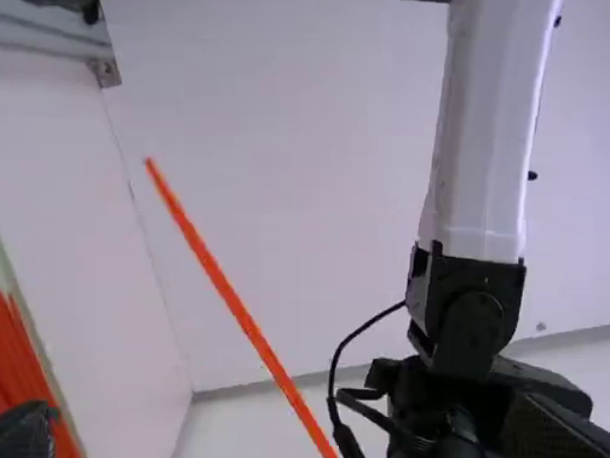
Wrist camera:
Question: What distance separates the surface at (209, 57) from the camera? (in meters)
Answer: 0.790 meters.

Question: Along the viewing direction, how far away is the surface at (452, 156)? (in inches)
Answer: 12.0 inches.

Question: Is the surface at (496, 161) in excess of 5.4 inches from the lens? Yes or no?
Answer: Yes.

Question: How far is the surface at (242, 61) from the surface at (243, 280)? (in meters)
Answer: 0.384 meters.

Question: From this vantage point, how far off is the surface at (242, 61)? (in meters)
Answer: 0.793 meters.

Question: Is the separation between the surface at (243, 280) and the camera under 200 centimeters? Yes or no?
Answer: Yes.

